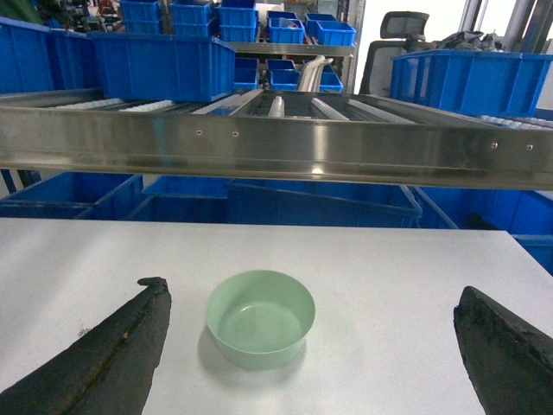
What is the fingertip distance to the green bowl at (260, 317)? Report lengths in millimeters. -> 339
